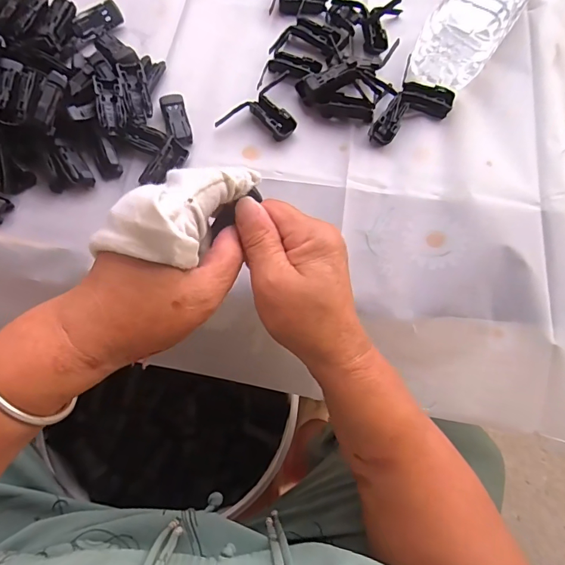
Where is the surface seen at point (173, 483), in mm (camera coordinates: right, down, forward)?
(-116, 214, 441)

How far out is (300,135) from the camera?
36.6 centimetres

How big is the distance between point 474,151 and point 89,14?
14.51 inches

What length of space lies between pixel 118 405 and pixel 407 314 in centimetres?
32.4

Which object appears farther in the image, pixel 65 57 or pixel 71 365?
pixel 65 57

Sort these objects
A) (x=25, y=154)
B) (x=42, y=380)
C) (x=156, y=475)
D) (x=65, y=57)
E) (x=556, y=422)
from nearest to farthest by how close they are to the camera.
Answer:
1. (x=42, y=380)
2. (x=556, y=422)
3. (x=25, y=154)
4. (x=65, y=57)
5. (x=156, y=475)

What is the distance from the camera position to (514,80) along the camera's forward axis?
38.7cm

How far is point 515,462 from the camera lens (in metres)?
0.740

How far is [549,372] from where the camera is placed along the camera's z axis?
29.5 cm

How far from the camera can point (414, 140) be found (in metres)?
0.368

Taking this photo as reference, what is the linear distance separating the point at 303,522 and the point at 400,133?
1.139ft

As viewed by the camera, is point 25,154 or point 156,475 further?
point 156,475

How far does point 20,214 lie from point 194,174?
0.625 ft

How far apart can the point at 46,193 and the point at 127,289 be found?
7.75 inches

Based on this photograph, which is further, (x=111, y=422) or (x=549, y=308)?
(x=111, y=422)

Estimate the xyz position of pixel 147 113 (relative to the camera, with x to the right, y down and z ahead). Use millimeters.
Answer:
(-116, -146, 358)

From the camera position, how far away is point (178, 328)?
21.5 cm

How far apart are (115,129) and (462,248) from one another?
0.963 feet

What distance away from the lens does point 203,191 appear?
0.222 m

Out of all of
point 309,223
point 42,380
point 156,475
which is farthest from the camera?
point 156,475

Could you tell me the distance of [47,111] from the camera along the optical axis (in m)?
0.318

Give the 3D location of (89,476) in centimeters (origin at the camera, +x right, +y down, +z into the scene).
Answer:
(-20.6, 20.7, 44.4)

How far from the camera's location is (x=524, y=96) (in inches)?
15.00
